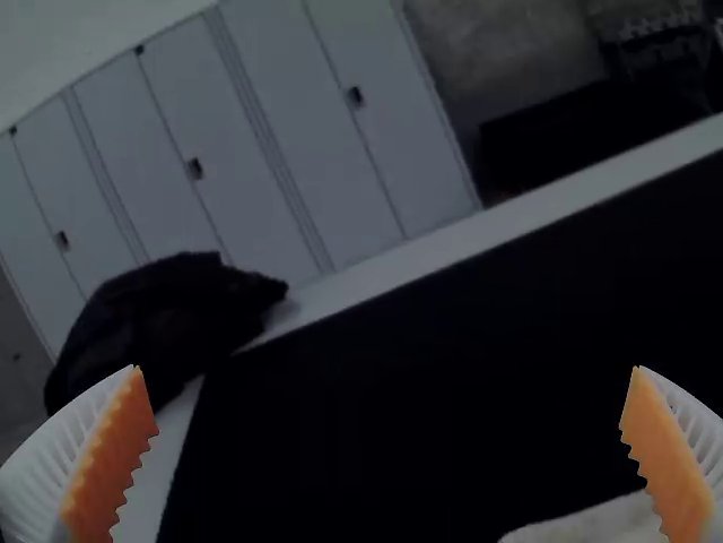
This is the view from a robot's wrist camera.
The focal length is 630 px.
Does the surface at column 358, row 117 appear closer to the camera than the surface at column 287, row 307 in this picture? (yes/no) no
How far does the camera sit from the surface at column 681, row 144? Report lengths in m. 1.08
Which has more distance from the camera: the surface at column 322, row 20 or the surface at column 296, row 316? surface at column 322, row 20
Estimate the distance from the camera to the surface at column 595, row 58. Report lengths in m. 4.01
